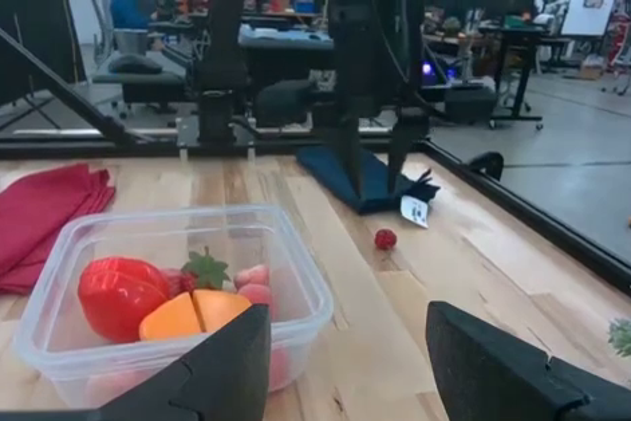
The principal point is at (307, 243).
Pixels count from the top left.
Prompt: Locate the produce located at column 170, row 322 in 3D relative to the camera. Output x, y, z in centimeters, where the axes are x right, y down, z forward.
Response: (-9.0, 5.1, 28.3)

